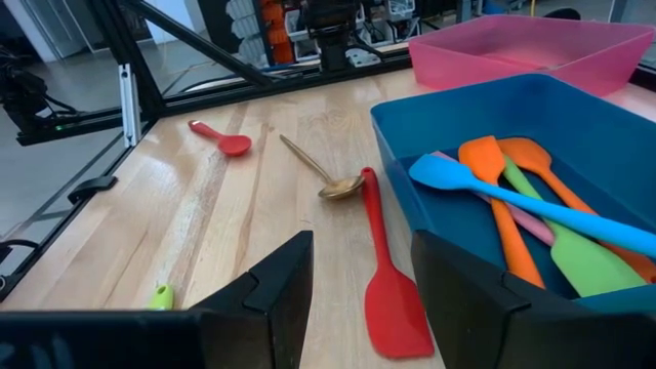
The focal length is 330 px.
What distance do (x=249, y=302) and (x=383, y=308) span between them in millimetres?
187

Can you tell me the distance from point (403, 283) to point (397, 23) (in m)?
2.229

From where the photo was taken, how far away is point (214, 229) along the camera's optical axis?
0.337m

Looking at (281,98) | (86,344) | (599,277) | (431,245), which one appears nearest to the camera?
(86,344)

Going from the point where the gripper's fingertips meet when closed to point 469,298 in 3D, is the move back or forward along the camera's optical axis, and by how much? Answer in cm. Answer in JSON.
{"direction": "back", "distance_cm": 3.9}

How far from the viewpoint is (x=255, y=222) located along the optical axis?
13.14 inches

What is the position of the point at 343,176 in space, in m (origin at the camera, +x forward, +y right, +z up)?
(0.373, 0.015, 0.013)

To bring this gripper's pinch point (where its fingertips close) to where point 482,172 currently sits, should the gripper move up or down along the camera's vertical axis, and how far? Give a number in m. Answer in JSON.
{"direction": "up", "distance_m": 0.033}

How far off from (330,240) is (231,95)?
1.456 ft

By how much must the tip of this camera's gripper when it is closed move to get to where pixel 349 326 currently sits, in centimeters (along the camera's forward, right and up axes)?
(11.7, 0.2, -7.6)

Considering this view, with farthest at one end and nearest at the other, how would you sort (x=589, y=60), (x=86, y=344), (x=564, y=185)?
(x=589, y=60), (x=564, y=185), (x=86, y=344)

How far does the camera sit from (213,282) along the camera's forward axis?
28.0cm

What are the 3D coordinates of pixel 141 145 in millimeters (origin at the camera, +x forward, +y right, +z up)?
(554, -316, 72)

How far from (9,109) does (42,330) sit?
82.0 cm

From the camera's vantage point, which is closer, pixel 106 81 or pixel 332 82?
pixel 332 82

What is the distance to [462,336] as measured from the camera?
74 mm

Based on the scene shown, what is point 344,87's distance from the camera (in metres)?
0.602

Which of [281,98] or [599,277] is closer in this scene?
[599,277]

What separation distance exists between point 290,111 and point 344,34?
18.2cm

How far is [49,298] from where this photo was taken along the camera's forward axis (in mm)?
297

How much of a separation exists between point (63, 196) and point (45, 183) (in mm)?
366

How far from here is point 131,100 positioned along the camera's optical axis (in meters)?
0.573

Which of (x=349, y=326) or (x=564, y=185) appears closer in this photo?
(x=349, y=326)

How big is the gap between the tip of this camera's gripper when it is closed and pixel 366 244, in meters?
0.179

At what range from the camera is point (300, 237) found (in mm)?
99

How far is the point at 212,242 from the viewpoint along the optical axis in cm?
32.2

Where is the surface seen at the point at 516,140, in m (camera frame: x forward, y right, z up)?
(0.355, 0.200, 0.051)
